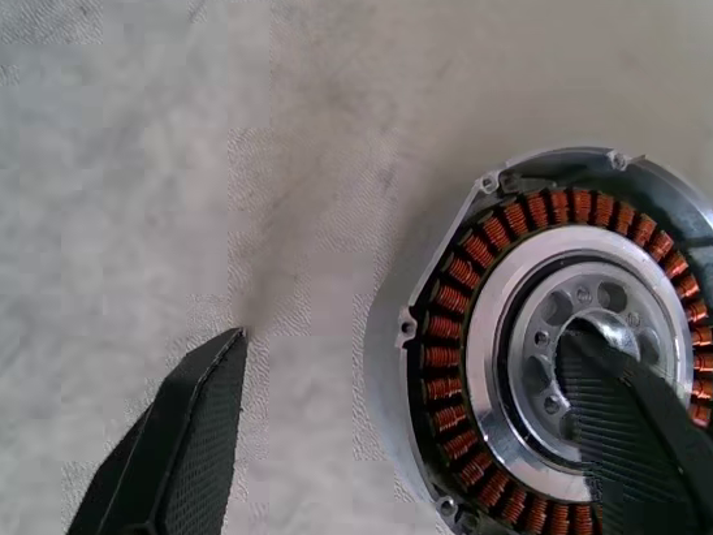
> Find out if the surface at (535, 395) is farther than 0.06 m from the camera
Answer yes or no.
yes
> How far off is the surface at (371, 387) from whoever took this picture? In meters, please.
0.112
> Estimate how far from the lens the surface at (375, 192) is. In meters, please.
0.123
> Assess if the surface at (469, 487) is at a larger distance from the camera than the surface at (194, 434). Answer yes or no.
yes
> quick q: the surface at (682, 507) farther from cam than the surface at (320, 293)? Answer yes or no.
no
> What distance is there between the surface at (469, 487) and the surface at (371, 387)? In meters, please.
0.028
